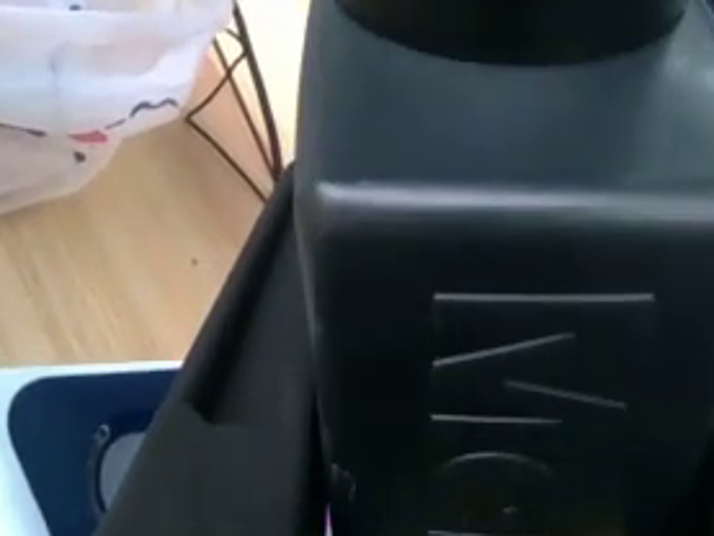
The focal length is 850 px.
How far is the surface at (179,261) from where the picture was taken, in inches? That's 12.9 in.
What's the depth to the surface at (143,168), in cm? Estimated at 36.6 cm.
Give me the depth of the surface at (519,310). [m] Maybe 0.061 m.
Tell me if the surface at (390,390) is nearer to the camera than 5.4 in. Yes
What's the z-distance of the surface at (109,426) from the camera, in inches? 5.5 in.
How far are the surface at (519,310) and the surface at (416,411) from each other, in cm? Straight line: 1.4 cm.
